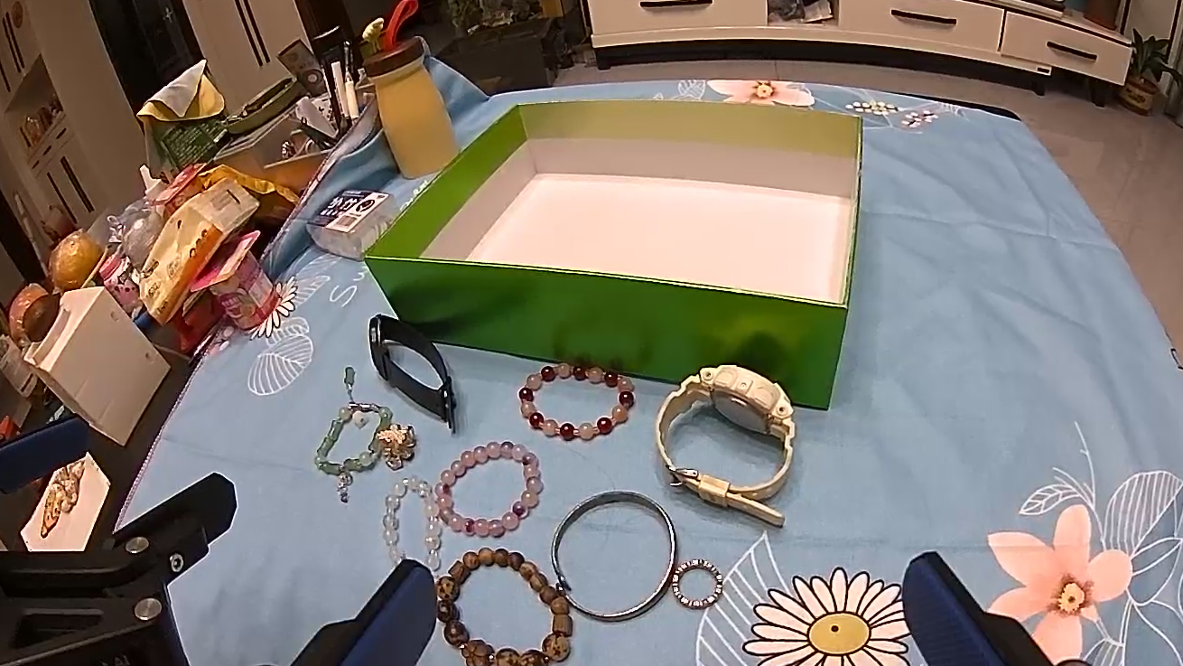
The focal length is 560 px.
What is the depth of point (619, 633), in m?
0.226
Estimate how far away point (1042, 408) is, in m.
0.269
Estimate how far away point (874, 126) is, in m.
0.472
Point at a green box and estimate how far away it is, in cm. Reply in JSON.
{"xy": [524, 248], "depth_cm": 39.0}
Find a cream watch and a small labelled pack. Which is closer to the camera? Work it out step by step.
Cream watch: pixel (754, 403), depth: about 24.9 cm
Small labelled pack: pixel (343, 228), depth: about 40.0 cm
Depths: 24.9 < 40.0
Closer to the camera: cream watch
